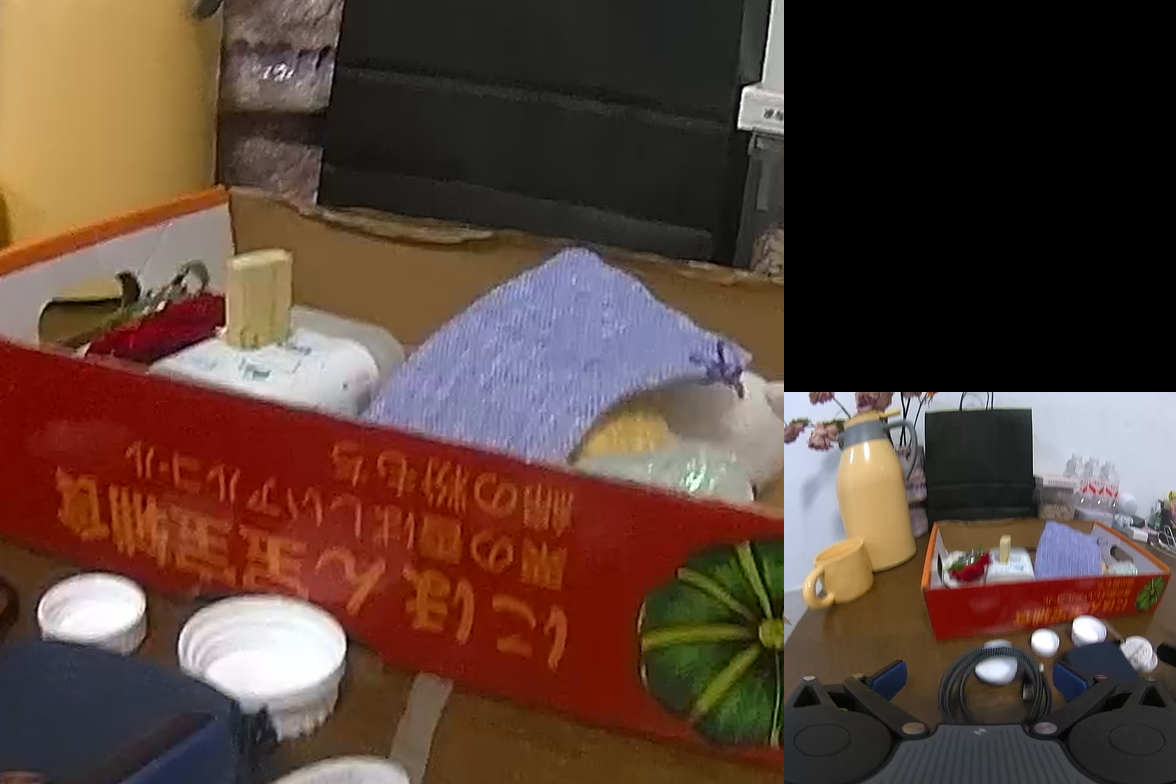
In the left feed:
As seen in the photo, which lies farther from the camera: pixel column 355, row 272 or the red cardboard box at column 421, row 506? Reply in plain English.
Ranking pixel column 355, row 272 and the red cardboard box at column 421, row 506 by depth, the farther comes out as pixel column 355, row 272.
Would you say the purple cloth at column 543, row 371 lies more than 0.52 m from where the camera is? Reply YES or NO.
NO.
